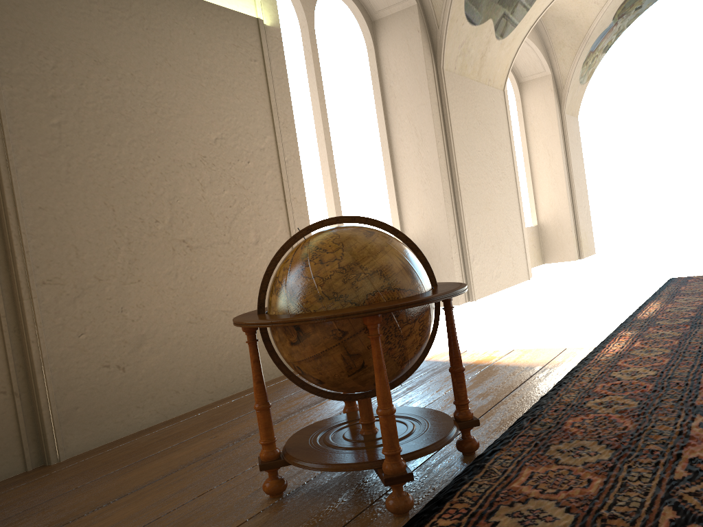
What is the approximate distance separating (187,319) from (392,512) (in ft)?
11.1

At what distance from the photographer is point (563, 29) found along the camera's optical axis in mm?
16052

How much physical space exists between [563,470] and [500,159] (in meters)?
10.5

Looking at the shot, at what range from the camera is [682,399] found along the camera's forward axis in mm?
3799

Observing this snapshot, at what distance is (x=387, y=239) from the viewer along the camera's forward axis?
3.16m

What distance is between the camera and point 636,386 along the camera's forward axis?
4191 mm

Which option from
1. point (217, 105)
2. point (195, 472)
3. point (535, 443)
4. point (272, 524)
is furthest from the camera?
point (217, 105)

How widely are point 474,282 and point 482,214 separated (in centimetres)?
148

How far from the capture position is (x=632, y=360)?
495 cm

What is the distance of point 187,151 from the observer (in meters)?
5.84

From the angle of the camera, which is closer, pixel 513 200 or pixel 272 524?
pixel 272 524

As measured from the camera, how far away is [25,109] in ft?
15.1

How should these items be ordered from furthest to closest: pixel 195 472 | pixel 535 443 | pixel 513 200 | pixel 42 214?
pixel 513 200 > pixel 42 214 > pixel 195 472 > pixel 535 443

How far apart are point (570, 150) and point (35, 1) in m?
15.5

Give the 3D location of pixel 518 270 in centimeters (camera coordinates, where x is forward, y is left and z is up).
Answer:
(1299, -357, 12)

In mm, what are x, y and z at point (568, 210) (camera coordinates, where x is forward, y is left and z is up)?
(17048, -6067, 1831)

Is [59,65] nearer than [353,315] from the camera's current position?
No

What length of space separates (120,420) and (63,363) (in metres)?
0.69

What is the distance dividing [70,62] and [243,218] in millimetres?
2163

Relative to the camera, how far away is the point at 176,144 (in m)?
5.75

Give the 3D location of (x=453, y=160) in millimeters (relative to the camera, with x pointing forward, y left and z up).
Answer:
(10838, -1815, 2056)

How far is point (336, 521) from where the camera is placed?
2856 millimetres
